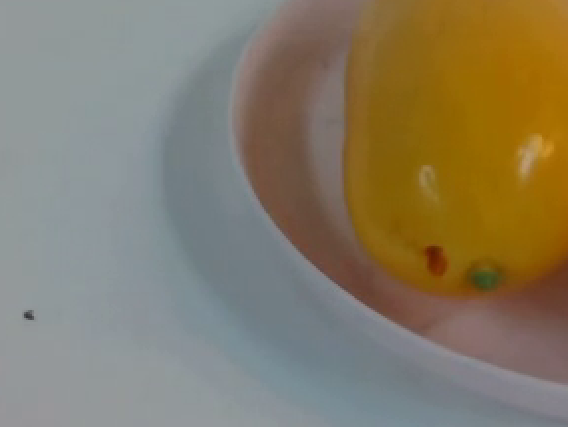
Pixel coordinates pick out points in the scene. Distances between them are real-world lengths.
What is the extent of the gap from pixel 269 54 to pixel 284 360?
10.0 centimetres

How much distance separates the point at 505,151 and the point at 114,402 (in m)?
0.101

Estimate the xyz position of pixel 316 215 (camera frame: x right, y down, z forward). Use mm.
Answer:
(8, 0, 303)

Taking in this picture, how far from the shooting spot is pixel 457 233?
245 mm

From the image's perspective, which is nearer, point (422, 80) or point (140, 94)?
point (422, 80)

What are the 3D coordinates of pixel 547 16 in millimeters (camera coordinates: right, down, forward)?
(57, -43, 263)

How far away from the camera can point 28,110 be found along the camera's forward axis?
0.343 metres

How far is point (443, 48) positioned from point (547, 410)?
7.8cm

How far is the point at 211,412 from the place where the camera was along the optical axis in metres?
0.264

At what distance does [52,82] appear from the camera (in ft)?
1.154

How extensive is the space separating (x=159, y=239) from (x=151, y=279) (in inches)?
0.55

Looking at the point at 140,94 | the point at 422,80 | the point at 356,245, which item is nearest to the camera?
the point at 422,80

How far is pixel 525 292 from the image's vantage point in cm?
28.6

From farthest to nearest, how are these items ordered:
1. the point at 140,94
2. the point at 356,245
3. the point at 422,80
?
the point at 140,94, the point at 356,245, the point at 422,80

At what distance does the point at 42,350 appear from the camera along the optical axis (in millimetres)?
278

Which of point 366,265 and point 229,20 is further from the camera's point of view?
point 229,20

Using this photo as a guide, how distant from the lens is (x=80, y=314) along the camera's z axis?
0.285m

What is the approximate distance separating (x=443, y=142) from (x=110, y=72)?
0.459 ft

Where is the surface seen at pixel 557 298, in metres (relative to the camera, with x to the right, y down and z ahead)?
(0.063, 0.020, 0.285)

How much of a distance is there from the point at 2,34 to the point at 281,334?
5.93 inches

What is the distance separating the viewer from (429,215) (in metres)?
0.246

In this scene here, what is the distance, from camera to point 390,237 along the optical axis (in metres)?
0.254

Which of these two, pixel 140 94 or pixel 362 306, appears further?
pixel 140 94
